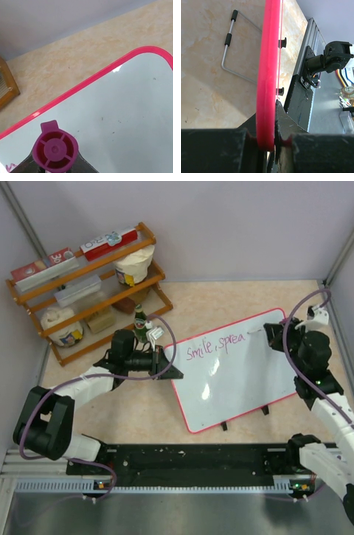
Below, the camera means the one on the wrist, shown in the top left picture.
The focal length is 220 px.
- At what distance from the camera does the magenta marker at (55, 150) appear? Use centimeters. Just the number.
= 8.4
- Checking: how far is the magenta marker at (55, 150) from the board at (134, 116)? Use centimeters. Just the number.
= 13.7
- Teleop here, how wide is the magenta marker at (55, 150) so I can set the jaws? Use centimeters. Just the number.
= 1.7
